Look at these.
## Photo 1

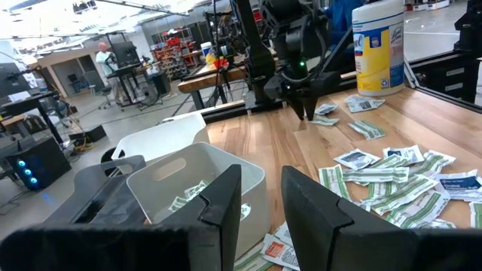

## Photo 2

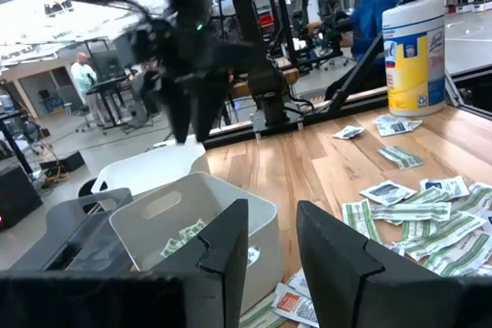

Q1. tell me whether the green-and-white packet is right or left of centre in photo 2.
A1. right

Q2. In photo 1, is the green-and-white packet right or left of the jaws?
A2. right

